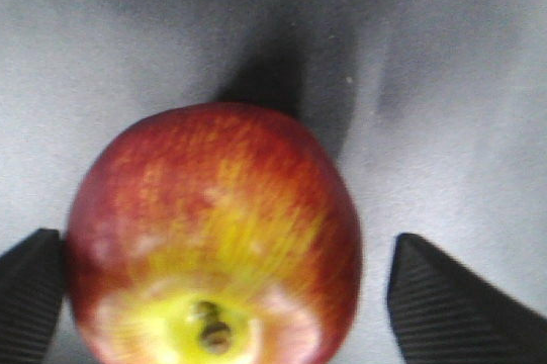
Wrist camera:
**Determine the lateral and vertical displacement of the end effector required to align it with the deep-red apple in the gripper's frame.**
0.003m left / 0.017m up

